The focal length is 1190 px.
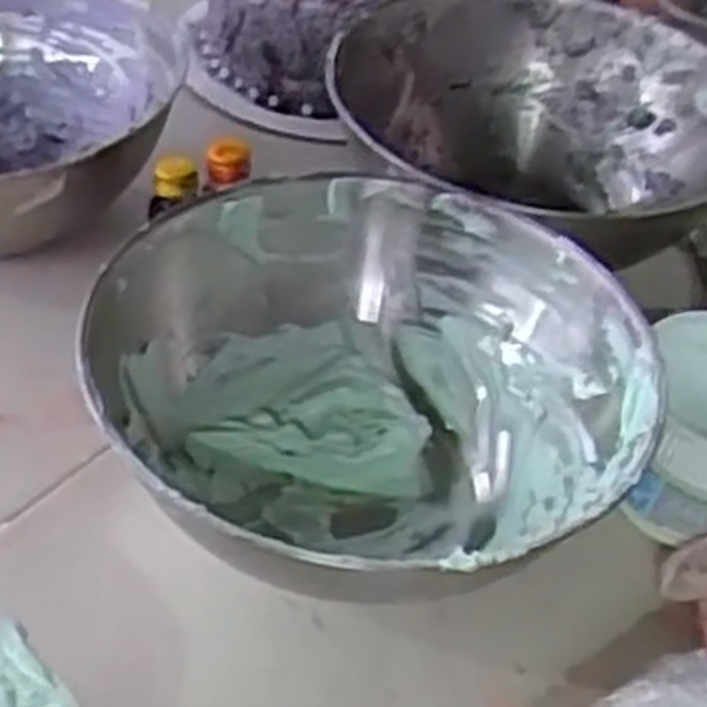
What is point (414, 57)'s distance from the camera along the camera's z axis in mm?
769

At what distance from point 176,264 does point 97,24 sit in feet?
0.852

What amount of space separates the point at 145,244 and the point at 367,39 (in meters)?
0.249

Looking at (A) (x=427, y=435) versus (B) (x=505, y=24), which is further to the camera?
(B) (x=505, y=24)

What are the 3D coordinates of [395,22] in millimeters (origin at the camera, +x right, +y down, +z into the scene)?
(26, -205, 748)

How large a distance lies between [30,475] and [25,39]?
33.7cm

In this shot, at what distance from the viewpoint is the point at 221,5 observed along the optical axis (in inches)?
32.14

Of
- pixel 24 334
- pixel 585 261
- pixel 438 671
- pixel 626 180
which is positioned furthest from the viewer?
pixel 626 180

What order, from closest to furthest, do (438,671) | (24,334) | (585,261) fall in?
(438,671)
(585,261)
(24,334)

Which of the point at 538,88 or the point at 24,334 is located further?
the point at 538,88

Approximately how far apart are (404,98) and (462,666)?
0.391 metres

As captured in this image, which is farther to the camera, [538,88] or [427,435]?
[538,88]

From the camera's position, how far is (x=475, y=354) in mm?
609

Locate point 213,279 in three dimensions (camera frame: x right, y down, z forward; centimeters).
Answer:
(-6.9, -3.6, 58.6)

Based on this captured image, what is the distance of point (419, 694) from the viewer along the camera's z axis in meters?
0.491

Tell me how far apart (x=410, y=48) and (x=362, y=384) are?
0.263 metres

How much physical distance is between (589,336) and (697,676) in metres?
0.168

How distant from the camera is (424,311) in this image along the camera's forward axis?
24.26 inches

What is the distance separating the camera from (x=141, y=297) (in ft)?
1.795

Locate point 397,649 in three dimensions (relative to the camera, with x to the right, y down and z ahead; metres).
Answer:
(0.019, 0.127, 0.508)

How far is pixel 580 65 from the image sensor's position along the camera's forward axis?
0.789 meters

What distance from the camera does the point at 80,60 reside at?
29.88 inches

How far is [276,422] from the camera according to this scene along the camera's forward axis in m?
0.575
